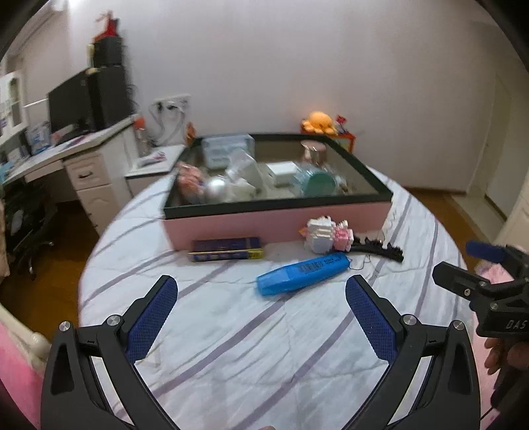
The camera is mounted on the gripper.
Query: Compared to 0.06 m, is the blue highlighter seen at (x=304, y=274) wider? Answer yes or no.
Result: No.
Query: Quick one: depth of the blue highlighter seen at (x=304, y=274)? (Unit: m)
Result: Approx. 0.187 m.
